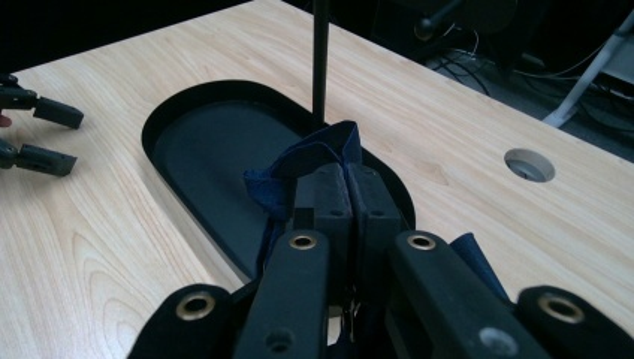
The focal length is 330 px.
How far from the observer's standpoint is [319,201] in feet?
0.29

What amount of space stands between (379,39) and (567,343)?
1.78m

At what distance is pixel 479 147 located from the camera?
355mm

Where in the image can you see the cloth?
[314, 153]

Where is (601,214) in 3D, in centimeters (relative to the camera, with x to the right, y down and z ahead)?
(26.4, 3.2, 29.7)

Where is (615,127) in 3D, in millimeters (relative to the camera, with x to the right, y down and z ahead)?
(1318, -231, 1417)

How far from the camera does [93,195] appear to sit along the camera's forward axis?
30.0 centimetres

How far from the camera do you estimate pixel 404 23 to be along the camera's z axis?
148.7cm

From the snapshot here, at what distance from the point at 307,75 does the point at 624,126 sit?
169.2 centimetres

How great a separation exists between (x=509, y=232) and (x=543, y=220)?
0.04 metres

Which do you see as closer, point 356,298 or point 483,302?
point 483,302

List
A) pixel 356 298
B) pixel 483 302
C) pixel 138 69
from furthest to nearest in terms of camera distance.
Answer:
pixel 138 69 > pixel 356 298 > pixel 483 302

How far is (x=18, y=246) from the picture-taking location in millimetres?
265

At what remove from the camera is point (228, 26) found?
0.54 m

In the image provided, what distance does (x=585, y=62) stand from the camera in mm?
1476

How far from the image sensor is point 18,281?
9.62 inches

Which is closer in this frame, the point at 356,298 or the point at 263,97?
the point at 356,298

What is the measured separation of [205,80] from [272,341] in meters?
0.44
